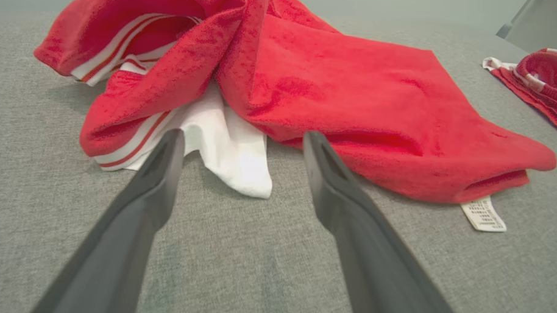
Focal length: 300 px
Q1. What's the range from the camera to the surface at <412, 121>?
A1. 22.1 cm

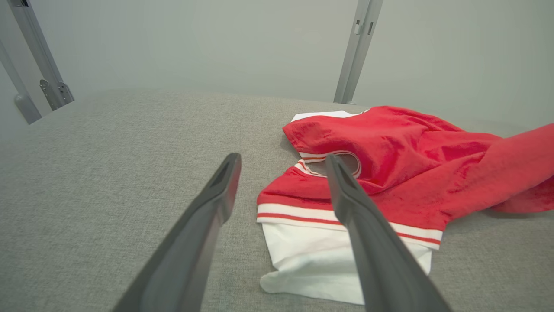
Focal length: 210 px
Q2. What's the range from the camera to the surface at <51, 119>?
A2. 31.2 cm

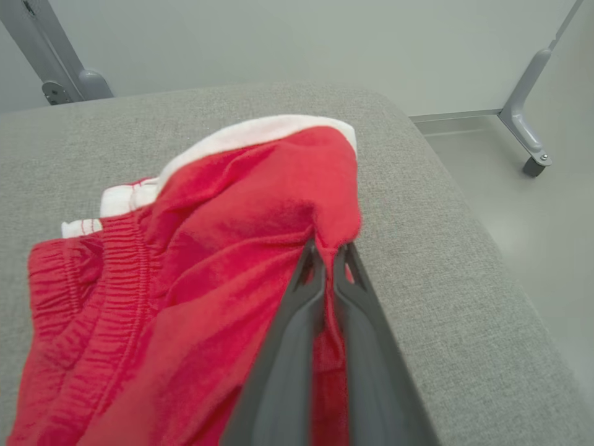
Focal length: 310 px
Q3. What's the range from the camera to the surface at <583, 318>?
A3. 52.3 cm

